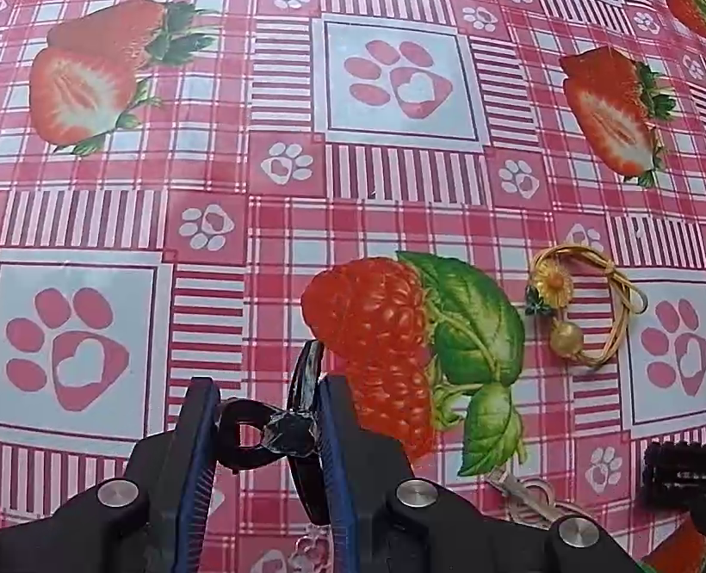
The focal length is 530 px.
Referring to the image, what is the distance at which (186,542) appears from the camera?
0.223ft

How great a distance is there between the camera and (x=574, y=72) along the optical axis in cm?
25.3

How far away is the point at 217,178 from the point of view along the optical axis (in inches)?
7.86

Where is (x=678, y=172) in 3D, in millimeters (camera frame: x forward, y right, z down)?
(250, 181, -58)

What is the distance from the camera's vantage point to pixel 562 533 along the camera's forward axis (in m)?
0.069

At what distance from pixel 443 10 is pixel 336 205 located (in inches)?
5.12

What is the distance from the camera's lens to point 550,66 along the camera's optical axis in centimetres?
25.1

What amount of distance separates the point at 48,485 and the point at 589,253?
0.749 ft

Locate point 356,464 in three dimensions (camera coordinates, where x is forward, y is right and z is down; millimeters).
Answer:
(85, 1, 29)

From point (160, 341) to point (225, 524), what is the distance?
0.069 meters

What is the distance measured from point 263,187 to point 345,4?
111 millimetres

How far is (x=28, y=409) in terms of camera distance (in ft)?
0.534

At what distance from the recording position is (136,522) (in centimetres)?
6.8

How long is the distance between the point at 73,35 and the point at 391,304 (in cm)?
19.1

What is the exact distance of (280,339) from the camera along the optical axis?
0.615 feet

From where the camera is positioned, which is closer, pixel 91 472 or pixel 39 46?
pixel 91 472

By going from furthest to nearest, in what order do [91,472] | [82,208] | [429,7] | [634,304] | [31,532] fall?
[429,7] → [634,304] → [82,208] → [91,472] → [31,532]

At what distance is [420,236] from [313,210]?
0.141 feet

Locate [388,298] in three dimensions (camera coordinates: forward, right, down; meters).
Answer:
(0.199, 0.013, 0.005)

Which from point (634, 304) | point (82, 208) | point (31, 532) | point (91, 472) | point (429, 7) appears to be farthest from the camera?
point (429, 7)

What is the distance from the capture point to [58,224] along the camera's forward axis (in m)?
0.183

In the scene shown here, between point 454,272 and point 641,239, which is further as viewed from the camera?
point 641,239

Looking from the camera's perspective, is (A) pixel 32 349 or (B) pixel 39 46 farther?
(B) pixel 39 46
